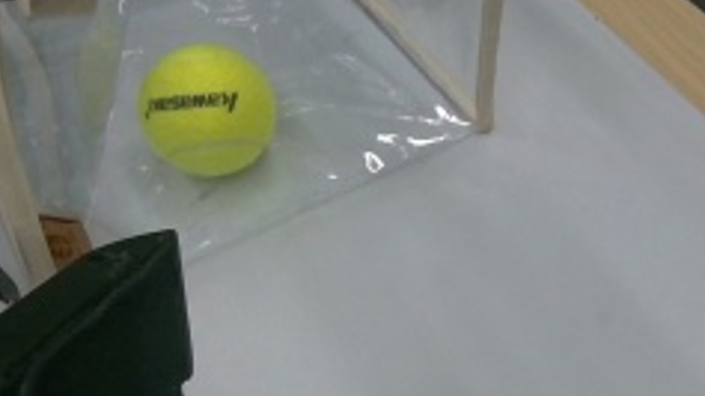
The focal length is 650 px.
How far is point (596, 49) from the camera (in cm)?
42.6
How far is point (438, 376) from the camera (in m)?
0.296
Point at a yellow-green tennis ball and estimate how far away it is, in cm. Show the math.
Pixel: (206, 96)
Opposite edges: (138, 111), (275, 111)
Apparent size = 275 − 138 = 137 px
Physical size ≈ 6.4 cm
Distance from the camera = focal length × physical size ÷ apparent size = 650 × 6.4 ÷ 137 = 30.4 cm
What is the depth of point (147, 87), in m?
0.309
